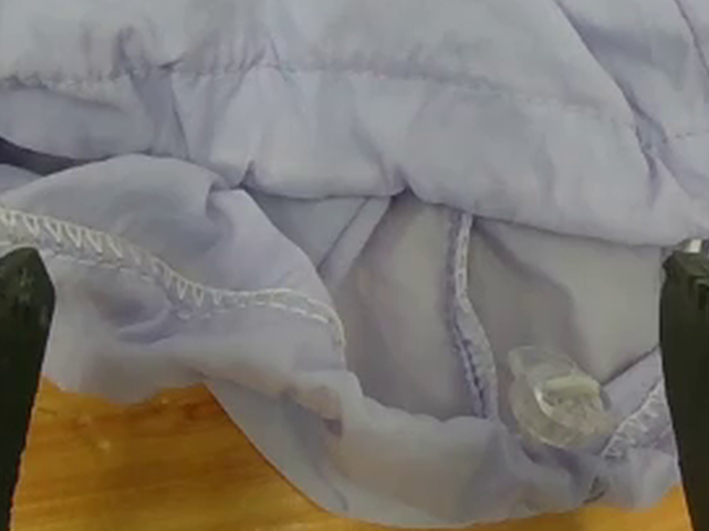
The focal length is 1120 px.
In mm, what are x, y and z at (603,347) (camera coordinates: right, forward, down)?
(43, 194, 14)

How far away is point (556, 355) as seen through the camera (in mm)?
193

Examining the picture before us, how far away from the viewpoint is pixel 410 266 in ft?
0.638

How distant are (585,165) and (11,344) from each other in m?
0.098

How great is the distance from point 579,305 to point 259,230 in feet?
0.193

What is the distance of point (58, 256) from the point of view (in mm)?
165

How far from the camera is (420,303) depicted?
0.194 m

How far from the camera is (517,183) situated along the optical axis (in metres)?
0.186

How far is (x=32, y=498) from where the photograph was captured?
184mm

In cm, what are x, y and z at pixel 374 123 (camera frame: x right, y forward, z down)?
(0.3, 18.1, -2.3)

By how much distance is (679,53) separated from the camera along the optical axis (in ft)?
0.618

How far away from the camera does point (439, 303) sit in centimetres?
19.4

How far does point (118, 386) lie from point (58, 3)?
56 millimetres

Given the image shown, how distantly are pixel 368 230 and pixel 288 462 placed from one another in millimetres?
40

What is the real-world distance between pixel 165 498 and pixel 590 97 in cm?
9.5

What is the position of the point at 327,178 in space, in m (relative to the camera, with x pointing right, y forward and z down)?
(-0.004, 0.183, -0.015)

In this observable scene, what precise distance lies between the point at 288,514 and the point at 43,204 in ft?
0.209

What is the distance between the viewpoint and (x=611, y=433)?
0.592 ft
